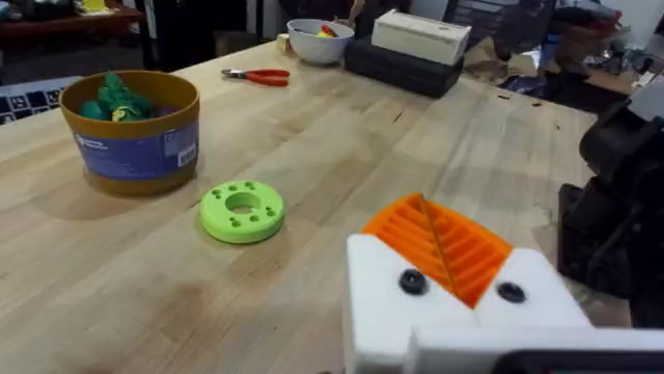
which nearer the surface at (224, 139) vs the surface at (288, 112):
The surface at (224, 139)
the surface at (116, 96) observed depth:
412 mm
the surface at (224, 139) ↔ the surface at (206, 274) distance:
254 mm
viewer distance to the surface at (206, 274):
349 mm
